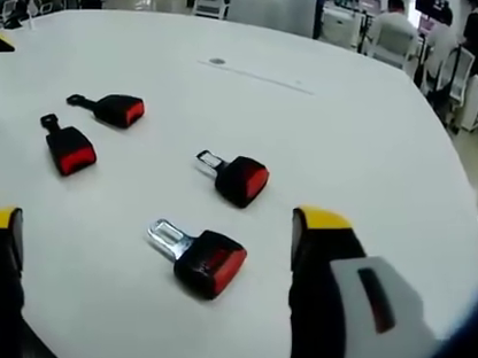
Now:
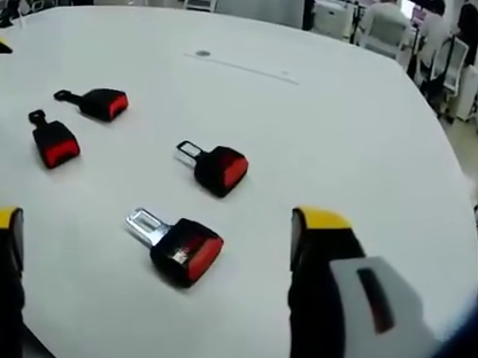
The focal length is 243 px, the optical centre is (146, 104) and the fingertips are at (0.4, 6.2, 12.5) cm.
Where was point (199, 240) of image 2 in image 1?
[224, 252]
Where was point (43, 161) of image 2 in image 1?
[56, 167]
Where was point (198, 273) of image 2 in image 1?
[222, 286]
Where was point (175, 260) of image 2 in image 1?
[201, 273]
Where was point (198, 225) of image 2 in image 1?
[223, 237]
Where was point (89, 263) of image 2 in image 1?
[108, 275]
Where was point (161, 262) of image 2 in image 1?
[185, 275]
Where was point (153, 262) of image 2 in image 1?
[176, 275]
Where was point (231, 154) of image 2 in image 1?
[252, 164]
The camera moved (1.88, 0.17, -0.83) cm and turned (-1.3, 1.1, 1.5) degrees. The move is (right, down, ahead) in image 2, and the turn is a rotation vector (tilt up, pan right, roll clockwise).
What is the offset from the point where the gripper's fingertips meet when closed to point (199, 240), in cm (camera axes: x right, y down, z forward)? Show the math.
Same point in image 1: (224, 252)
Lens distortion: too large to triangulate
Estimated depth: about 16.8 cm
Right of the camera: about 4.2 cm
Down from the camera: about 10.8 cm
From the fingertips = (right, down, depth) - fingertips = (4.2, 10.8, 16.8) - (0.4, 6.2, 12.5) = (3.8, 4.6, 4.3) cm
Would the fingertips close on that exact spot? no
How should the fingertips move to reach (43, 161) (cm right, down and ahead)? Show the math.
Same point in image 1: (56, 167)
Lens distortion: too large to triangulate
Estimated depth: about 28.6 cm
Right of the camera: about -13.3 cm
Down from the camera: about 7.2 cm
From the fingertips = (right, down, depth) - fingertips = (-13.3, 7.2, 28.6) - (0.4, 6.2, 12.5) = (-13.7, 1.0, 16.1) cm
Would the fingertips close on that exact spot? no
